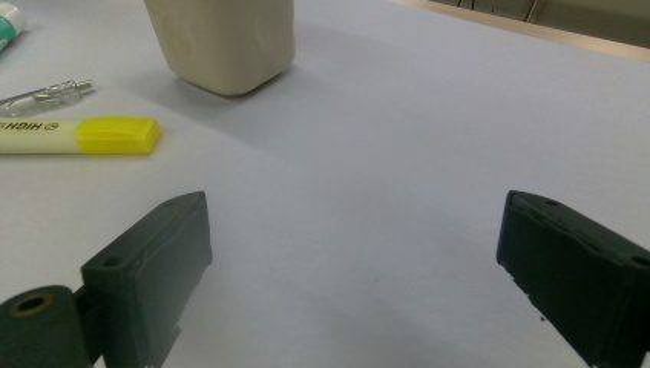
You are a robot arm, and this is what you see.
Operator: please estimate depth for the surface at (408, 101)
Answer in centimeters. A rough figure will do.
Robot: 24
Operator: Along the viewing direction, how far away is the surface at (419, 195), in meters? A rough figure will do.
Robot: 0.18
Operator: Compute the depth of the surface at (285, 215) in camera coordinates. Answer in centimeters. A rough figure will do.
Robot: 17
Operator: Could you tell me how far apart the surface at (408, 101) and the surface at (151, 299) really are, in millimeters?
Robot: 215
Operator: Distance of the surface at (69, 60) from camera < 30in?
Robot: Yes
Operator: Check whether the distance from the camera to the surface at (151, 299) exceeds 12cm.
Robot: No
